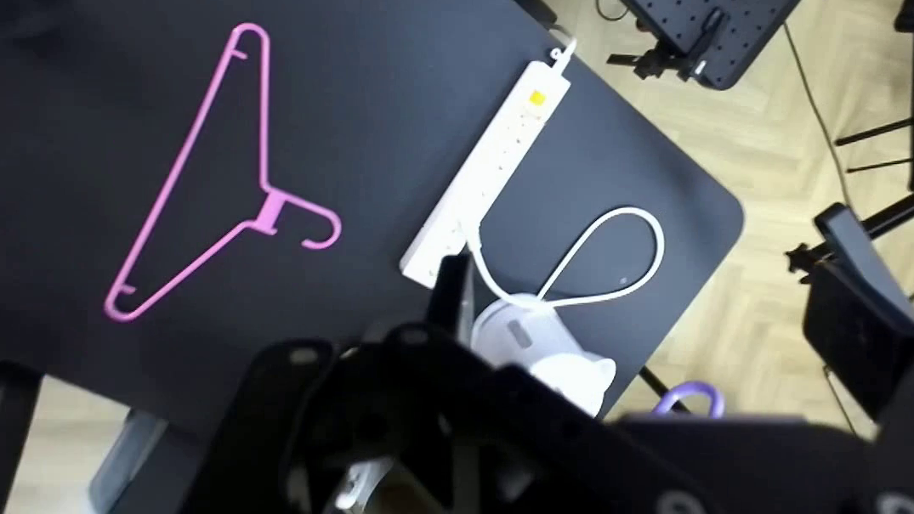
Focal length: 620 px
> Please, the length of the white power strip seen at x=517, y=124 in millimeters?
roughly 368 millimeters
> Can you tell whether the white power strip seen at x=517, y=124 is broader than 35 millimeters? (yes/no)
yes
